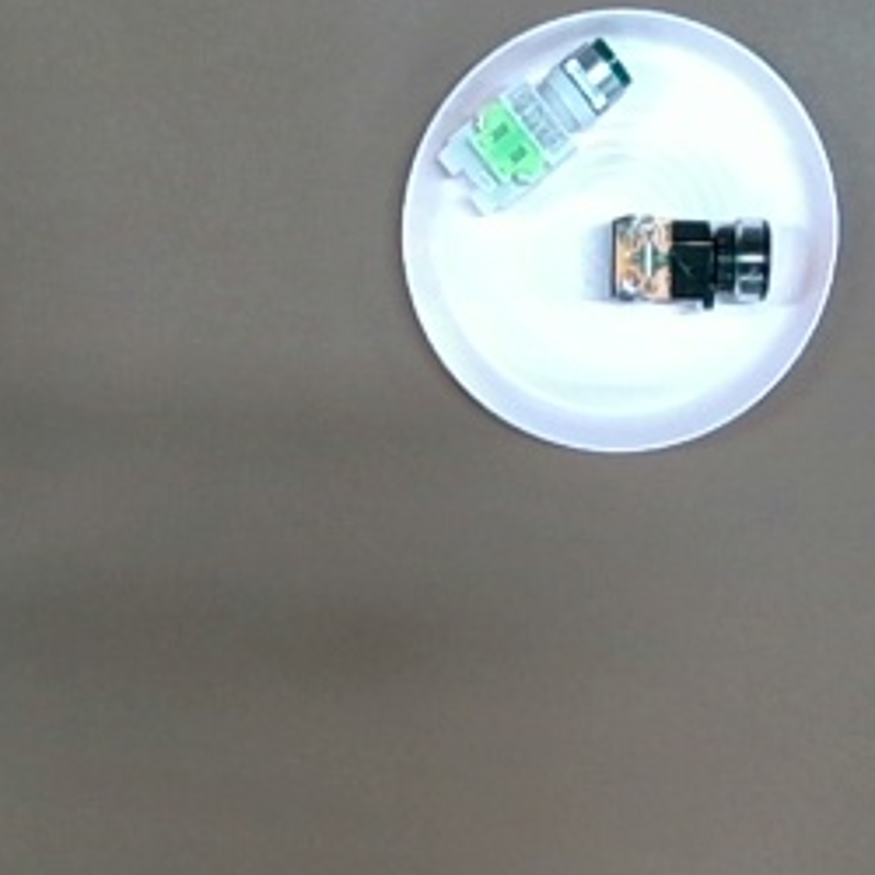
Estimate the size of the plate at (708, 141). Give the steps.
True size ≈ 18.3 cm
Opposite edges: (621, 12), (621, 449)
Apparent size = 449 - 12 = 437 px
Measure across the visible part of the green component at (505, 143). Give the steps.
True size ≈ 3.5 cm
Opposite edges: (480, 112), (534, 181)
Apparent size = √((534 - 480)² + (181 - 112)²) = 88 px
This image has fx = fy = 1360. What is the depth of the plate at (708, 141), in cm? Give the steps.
Distance from the camera = focal length × true size / apparent size = 1360 × 18.3 / 437 = 57.0 cm
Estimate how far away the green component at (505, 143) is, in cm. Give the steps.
Distance from the camera = focal length × true size / apparent size = 1360 × 3.5 / 88 = 54.1 cm
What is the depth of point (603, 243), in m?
0.59
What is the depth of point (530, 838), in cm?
65.0
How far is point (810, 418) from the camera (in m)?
0.60
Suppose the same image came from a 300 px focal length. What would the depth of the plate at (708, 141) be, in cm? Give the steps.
Distance from the camera = focal length × true size / apparent size = 300 × 18.3 / 437 = 12.6 cm
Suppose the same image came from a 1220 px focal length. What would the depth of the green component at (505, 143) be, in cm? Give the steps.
Distance from the camera = focal length × true size / apparent size = 1220 × 3.5 / 88 = 48.5 cm
